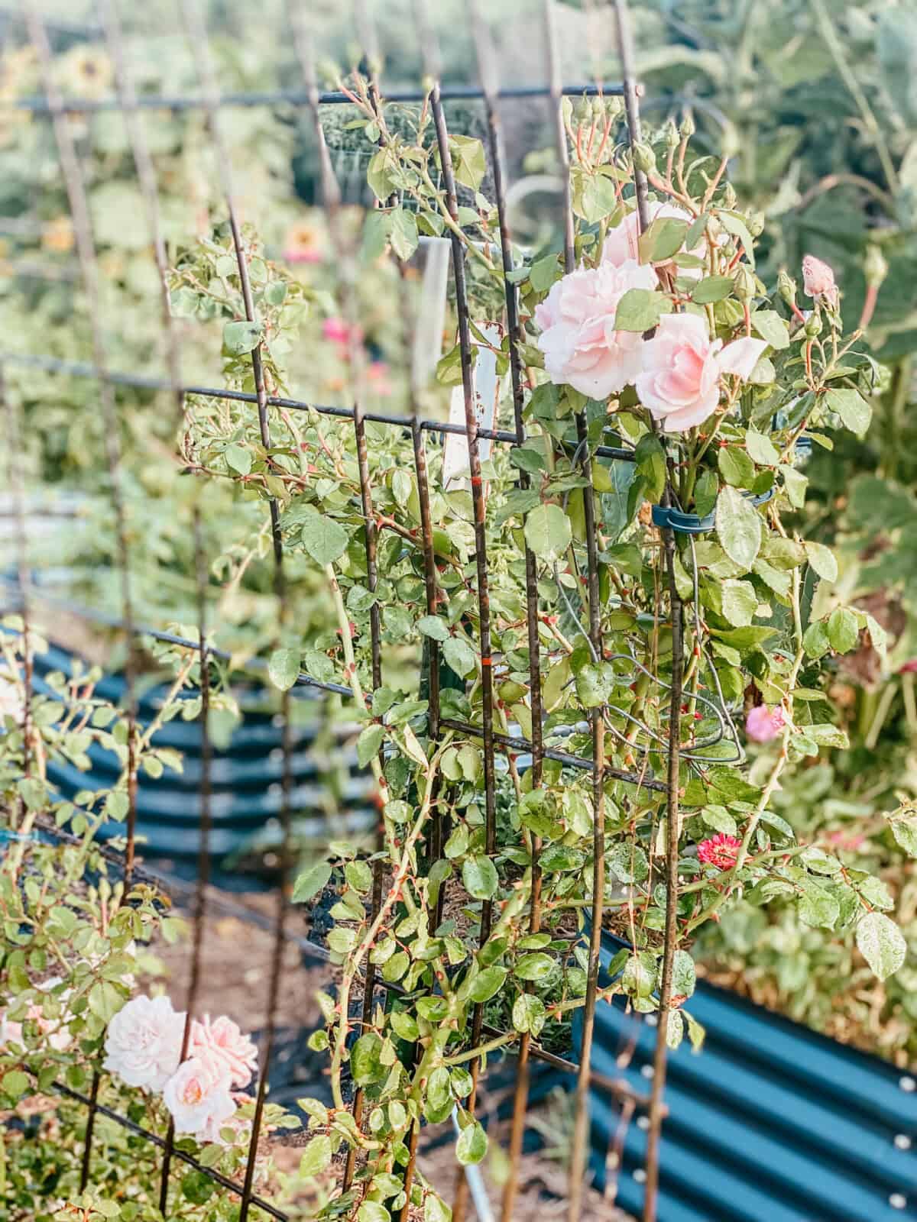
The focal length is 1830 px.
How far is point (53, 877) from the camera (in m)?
1.494
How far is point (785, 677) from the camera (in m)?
1.191
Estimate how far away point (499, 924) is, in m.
1.203
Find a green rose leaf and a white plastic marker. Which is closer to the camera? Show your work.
Green rose leaf: pixel (737, 527), depth: about 107.3 cm
White plastic marker: pixel (481, 406), depth: about 125.5 cm
Depths: 107.3 < 125.5
Answer: green rose leaf
